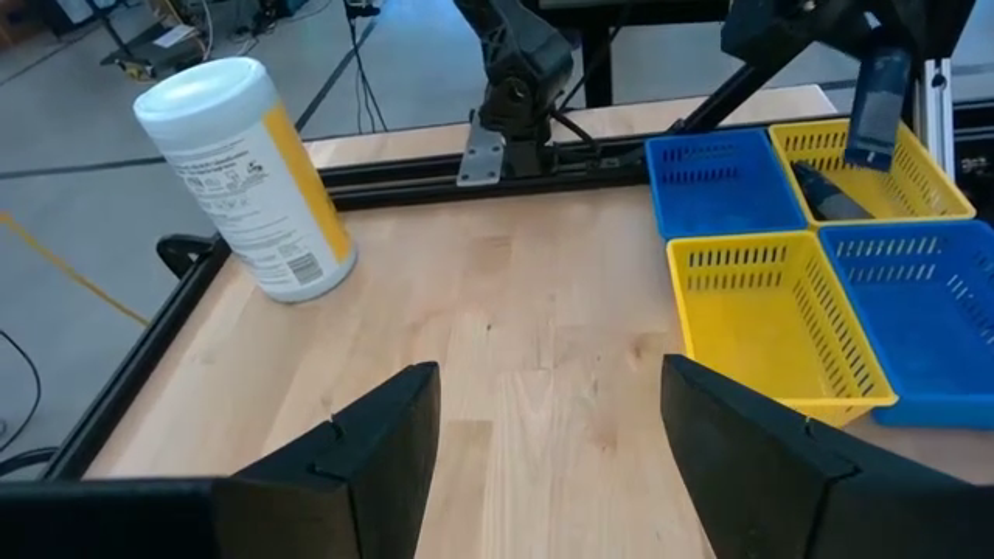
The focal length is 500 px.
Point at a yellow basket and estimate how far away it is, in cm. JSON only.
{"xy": [771, 326], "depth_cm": 39.7}
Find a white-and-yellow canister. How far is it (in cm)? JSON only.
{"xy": [212, 114], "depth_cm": 37.6}
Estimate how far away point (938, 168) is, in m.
0.406
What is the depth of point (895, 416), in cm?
31.6
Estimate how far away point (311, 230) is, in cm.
47.3
